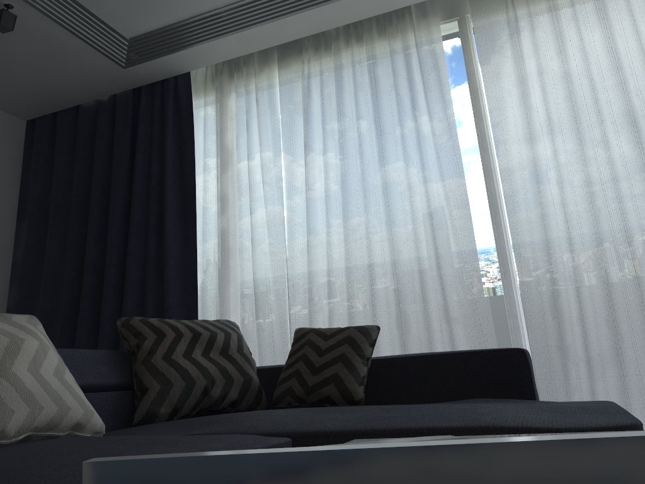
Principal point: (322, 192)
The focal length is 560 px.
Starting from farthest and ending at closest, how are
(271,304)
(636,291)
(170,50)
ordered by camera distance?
1. (170,50)
2. (271,304)
3. (636,291)

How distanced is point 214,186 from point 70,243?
3.71 feet

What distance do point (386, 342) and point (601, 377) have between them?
104 centimetres

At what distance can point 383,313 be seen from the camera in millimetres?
3055

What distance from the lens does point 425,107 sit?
329cm

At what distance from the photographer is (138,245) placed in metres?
3.71

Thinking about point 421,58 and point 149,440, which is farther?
point 421,58

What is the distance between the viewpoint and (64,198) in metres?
4.10

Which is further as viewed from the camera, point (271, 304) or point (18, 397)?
point (271, 304)

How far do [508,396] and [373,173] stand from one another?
5.13ft

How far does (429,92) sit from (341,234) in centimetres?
99

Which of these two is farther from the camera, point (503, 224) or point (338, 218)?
point (338, 218)

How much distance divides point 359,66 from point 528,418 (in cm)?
258

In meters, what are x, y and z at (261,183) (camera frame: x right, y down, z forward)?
(-0.39, -0.06, 3.60)

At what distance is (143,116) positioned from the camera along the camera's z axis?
3990mm

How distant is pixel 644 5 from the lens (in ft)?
9.53

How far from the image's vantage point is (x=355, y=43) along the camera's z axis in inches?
142

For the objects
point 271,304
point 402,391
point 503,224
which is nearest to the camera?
point 402,391

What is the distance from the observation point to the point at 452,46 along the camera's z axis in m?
3.44

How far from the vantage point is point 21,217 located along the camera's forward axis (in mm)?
4218

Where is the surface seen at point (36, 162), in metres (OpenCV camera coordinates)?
(-2.19, -0.23, 4.26)

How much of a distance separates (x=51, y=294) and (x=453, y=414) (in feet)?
10.7

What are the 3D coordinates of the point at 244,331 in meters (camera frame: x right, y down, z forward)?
(-0.47, 0.83, 3.31)
